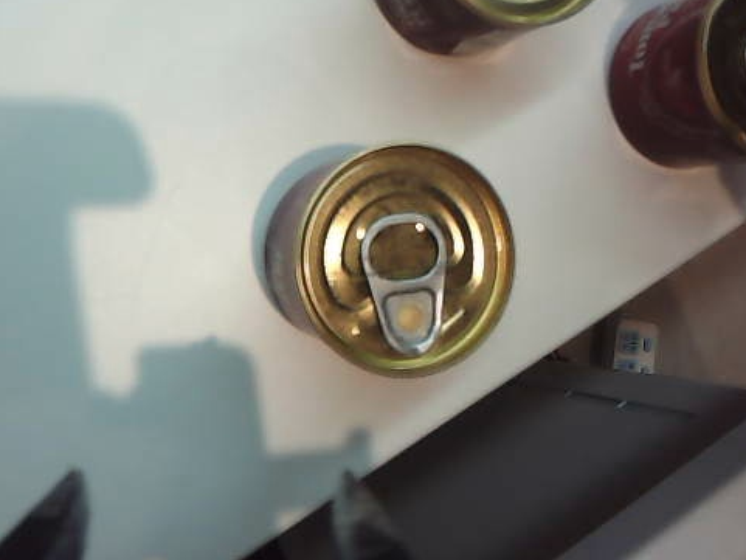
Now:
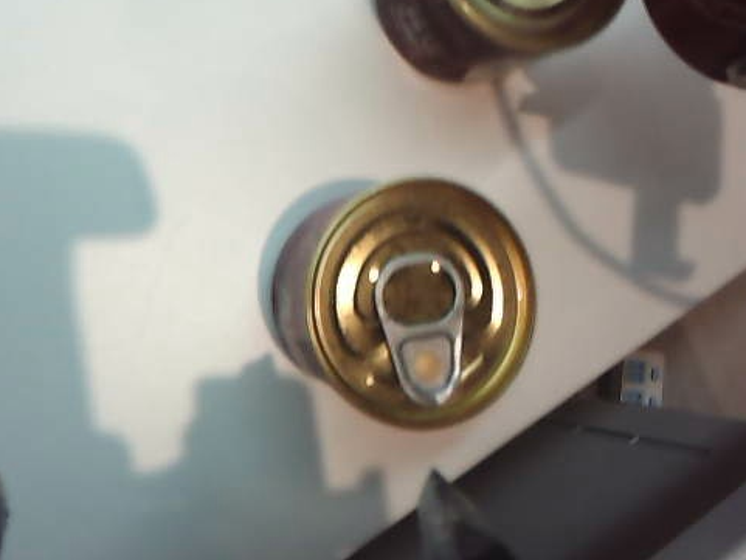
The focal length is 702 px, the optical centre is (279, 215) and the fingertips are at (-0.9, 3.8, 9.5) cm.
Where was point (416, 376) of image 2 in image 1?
[399, 327]
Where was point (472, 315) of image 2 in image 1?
[453, 272]
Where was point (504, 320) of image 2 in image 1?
[485, 277]
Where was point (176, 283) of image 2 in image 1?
[172, 242]
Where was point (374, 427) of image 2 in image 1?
[359, 375]
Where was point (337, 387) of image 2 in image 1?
[324, 336]
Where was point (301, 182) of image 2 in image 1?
[295, 147]
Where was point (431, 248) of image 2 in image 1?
[416, 209]
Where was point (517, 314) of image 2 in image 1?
[496, 271]
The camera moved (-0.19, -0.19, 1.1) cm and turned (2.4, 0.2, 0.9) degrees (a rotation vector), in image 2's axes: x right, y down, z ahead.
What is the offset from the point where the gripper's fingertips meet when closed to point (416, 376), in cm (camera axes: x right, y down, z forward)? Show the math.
Match in image 1: (399, 327)
Lens distortion: small, but the shift is too small to rely on once the turn is undone
Depth ≈ 15.1 cm
Right of the camera = (x − centre x) × depth / focal length = (416 − 279) × 15.1 / 702 = 2.9 cm
Down from the camera = (y − centre y) × depth / focal length = (376 − 215) × 15.1 / 702 = 3.5 cm
Offset = (right, down, depth) − fingertips = (2.9, 3.5, 15.1) − (-0.9, 3.8, 9.5) = (3.8, -0.3, 5.6) cm
Is that point where the fingertips would close? no
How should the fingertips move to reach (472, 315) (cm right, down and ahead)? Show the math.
Match in image 1: (453, 272)
Lens distortion: small
With the camera's turn undone = (453, 272) rotated by (-2.4, -0.2, -0.9) degrees = (452, 299)
Shift in x = 452 − 472 = -20 px
Pixels from centre = 452 − 279 = 173 px
Depth = (focal length × move right − pixels from centre × move ahead) / shift = (702 × (-0.19) − 173 × 1.1) / (-20) = (-133.38 − 190.3) / (-20) = -323.68 / (-20) = 16.2 cm
Right of the camera = (x − centre x) × depth / focal length = (472 − 279) × 16.2 / 702 = 4.5 cm
Down from the camera = (y − centre y) × depth / focal length = (315 − 215) × 16.2 / 702 = 2.3 cm
Offset = (right, down, depth) − fingertips = (4.5, 2.3, 16.2) − (-0.9, 3.8, 9.5) = (5.4, -1.5, 6.7) cm
Is that point where the fingertips would close? no
